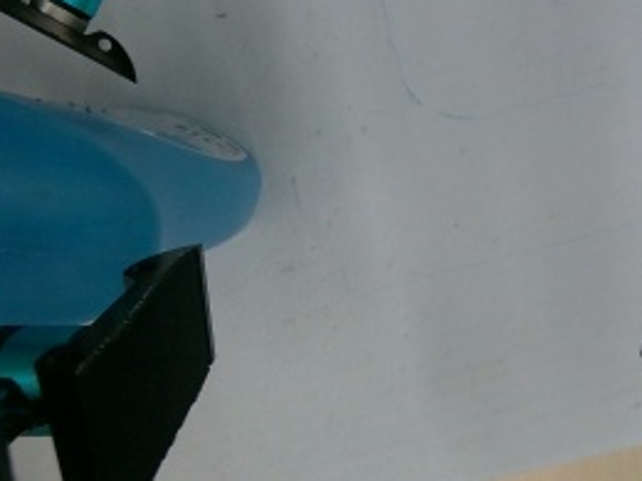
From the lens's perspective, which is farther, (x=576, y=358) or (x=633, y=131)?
(x=576, y=358)

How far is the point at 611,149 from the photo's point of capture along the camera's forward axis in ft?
0.84

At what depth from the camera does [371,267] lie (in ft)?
0.90

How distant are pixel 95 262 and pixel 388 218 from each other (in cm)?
16.6

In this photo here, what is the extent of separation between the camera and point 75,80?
0.880ft

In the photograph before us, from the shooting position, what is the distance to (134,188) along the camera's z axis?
13.2 centimetres

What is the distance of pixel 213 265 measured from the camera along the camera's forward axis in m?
0.28

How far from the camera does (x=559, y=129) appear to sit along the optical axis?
25.6 cm

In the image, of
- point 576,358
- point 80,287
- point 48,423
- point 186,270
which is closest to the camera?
point 48,423

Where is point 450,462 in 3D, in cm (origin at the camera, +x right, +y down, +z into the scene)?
(7.1, 12.1, 28.8)

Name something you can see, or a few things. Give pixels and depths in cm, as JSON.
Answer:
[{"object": "bottle", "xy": [33, 228], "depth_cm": 11.4}]

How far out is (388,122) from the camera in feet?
0.86

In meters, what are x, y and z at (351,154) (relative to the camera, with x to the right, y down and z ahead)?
(0.016, -0.043, 0.265)

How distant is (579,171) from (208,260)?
192 millimetres

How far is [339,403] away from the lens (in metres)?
0.29

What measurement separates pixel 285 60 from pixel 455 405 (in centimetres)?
19.8

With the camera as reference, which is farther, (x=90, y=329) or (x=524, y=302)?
(x=524, y=302)

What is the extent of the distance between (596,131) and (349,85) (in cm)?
12.5
